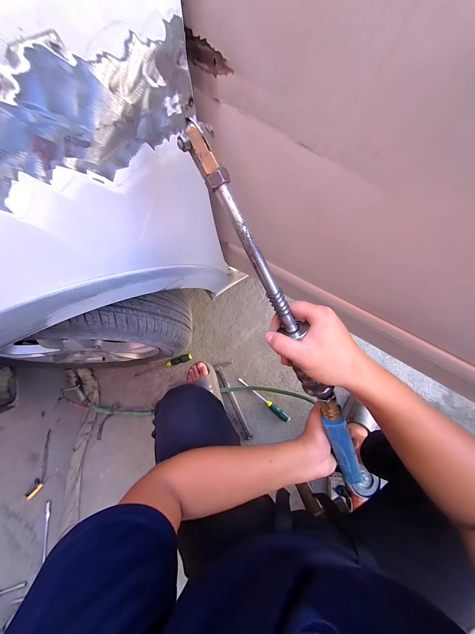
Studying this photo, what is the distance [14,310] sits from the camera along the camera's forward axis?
0.995 feet

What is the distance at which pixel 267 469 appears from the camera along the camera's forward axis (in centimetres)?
33.9

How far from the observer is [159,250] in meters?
0.381

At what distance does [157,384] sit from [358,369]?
85.3cm

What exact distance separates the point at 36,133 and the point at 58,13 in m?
0.086

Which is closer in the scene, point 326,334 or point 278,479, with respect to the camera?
point 326,334

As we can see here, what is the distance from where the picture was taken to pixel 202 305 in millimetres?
1012

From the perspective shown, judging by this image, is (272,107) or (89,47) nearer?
(89,47)

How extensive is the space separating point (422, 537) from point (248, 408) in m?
0.577

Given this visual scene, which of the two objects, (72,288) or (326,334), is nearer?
(326,334)

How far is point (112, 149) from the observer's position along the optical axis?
0.785ft

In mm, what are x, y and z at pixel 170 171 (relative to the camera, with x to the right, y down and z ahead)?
(-87, -190, 288)

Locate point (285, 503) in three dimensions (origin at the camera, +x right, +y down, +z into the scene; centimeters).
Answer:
(10.3, 39.9, 47.4)

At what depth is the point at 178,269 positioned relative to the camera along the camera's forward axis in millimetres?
434

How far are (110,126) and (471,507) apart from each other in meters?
0.544

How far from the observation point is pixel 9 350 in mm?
541

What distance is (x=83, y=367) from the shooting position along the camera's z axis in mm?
888

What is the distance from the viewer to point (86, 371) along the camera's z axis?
89.5 cm

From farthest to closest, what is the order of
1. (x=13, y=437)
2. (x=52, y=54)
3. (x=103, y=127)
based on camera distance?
1. (x=13, y=437)
2. (x=103, y=127)
3. (x=52, y=54)

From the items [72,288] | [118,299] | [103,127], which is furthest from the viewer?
[118,299]

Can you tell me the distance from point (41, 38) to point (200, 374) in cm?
80.4

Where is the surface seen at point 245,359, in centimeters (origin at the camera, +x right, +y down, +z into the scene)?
(3.6, 18.5, 95.7)

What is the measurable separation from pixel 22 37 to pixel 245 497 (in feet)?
1.737
